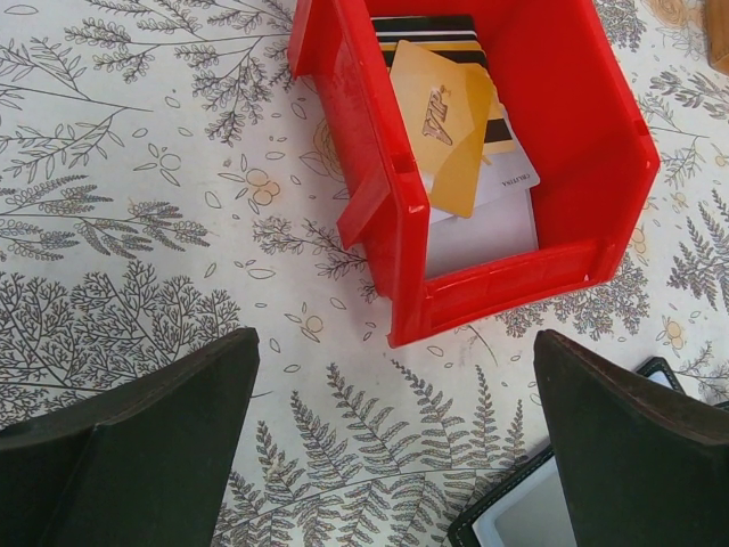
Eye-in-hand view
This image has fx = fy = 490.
Is the gold card at <443, 91> to the left or right of the red bin at <564, 91> in the image? left
Moving forward 8 centimeters, would the gripper's fingertips stop short of the gold card at <443, 91>? Reply YES or NO. YES
Does a forward move of 30 centimeters take the gripper's fingertips past the red bin at <564, 91>? Reply YES or NO. YES
